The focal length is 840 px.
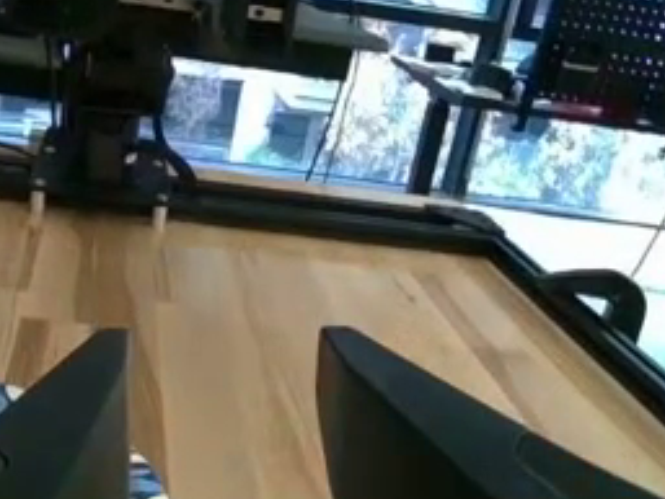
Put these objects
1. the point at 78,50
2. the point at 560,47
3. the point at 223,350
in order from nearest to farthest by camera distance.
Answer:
the point at 223,350 → the point at 78,50 → the point at 560,47

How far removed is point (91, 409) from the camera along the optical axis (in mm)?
78

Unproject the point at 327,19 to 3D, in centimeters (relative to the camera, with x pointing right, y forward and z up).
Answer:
(-1.2, 124.4, 33.7)

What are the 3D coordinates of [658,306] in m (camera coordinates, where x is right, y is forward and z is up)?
(1.160, 3.397, -0.204)

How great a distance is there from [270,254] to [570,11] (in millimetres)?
1756

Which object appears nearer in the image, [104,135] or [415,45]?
[104,135]

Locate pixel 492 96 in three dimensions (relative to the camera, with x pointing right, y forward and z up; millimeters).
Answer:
(410, 2358, 409)

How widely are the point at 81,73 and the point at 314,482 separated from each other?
420 millimetres

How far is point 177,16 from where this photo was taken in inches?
21.52

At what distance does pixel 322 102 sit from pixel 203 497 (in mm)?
3175

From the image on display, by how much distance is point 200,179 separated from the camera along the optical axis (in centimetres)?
80.2

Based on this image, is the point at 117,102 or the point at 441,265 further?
the point at 441,265

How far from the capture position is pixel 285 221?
0.765 metres

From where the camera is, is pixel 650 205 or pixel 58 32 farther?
pixel 650 205

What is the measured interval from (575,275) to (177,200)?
13.05 inches

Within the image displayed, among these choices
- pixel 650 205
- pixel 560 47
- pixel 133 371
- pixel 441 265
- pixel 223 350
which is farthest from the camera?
pixel 650 205

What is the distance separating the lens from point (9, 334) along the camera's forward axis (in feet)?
1.575

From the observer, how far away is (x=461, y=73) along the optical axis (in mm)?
2548

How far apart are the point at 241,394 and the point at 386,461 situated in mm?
410

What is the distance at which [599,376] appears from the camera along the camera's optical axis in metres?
0.626

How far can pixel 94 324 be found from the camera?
0.516 meters

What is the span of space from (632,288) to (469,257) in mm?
144

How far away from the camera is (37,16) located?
52.5 centimetres
